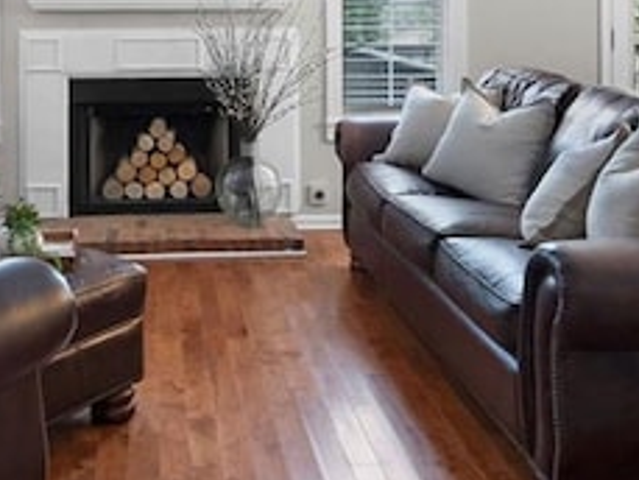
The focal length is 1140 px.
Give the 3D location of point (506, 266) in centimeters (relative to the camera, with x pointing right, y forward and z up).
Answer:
(50, 316, -7)

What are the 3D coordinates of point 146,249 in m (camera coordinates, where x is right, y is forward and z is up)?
(-0.88, 5.73, -0.05)

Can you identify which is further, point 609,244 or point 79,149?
point 79,149

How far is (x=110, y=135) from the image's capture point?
6.45 meters

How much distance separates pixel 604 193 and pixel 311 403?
1.14m

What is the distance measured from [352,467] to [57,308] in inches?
43.8

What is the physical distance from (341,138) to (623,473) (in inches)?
119

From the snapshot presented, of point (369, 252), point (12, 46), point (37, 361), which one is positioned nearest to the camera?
point (37, 361)

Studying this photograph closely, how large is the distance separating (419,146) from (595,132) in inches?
49.2

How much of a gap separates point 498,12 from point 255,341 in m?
3.14

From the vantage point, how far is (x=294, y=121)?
6446 millimetres

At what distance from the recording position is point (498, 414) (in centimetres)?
308

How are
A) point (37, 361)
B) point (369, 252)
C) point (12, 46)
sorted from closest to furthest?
point (37, 361) → point (369, 252) → point (12, 46)

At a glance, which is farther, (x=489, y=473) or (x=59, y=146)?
(x=59, y=146)

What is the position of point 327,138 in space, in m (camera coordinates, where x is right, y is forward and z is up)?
(0.04, 6.57, 0.59)

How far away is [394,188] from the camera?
182 inches

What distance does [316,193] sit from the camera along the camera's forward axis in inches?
261

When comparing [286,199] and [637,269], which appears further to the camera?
[286,199]

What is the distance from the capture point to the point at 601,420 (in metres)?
2.67

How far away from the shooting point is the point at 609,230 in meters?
2.92

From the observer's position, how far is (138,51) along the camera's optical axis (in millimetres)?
6167

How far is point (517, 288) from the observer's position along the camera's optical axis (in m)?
2.96

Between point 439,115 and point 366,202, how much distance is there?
0.52 m
